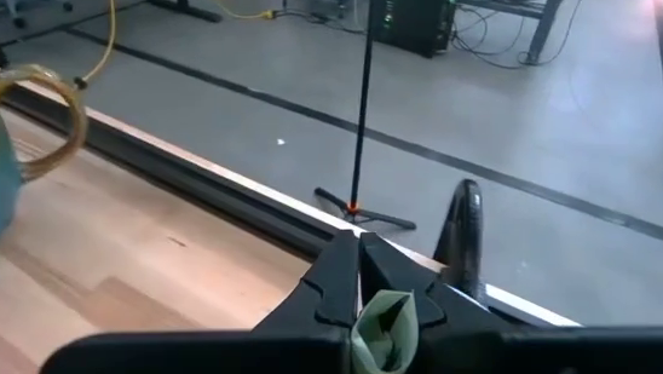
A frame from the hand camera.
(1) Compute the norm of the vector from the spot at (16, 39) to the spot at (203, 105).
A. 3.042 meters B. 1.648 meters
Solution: B. 1.648 meters
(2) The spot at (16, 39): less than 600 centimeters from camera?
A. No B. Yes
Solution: B. Yes
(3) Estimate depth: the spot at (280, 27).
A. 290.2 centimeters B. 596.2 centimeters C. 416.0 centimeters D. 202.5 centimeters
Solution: A. 290.2 centimeters
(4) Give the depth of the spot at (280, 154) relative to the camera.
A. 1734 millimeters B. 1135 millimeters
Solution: A. 1734 millimeters
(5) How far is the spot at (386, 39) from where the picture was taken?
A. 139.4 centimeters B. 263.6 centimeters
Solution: B. 263.6 centimeters
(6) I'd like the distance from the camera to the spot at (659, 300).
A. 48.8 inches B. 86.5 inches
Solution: A. 48.8 inches
